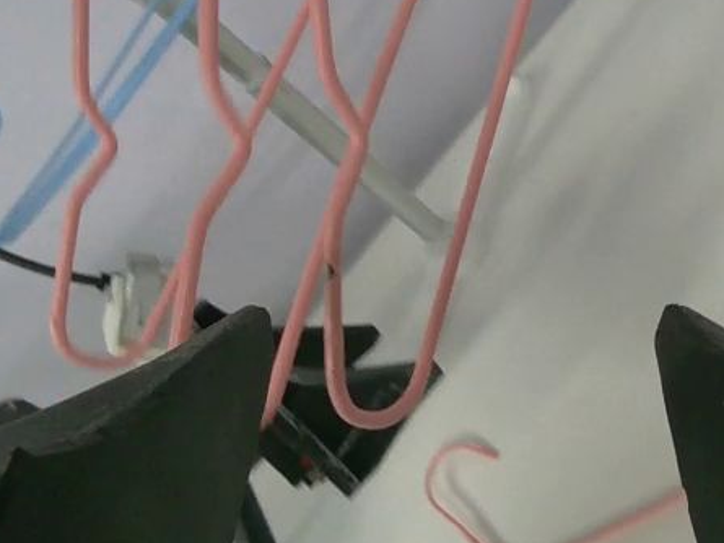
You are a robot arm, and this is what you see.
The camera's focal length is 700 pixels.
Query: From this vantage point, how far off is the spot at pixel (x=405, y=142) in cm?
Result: approximately 78.0 centimeters
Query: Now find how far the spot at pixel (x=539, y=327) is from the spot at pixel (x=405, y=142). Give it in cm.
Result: approximately 32.1 centimeters
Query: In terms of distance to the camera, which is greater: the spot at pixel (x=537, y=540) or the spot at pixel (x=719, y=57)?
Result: the spot at pixel (x=719, y=57)
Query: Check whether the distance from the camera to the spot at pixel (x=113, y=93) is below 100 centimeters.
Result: yes
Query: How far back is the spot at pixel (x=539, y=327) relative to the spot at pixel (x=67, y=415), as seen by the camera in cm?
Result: approximately 44.0 centimeters
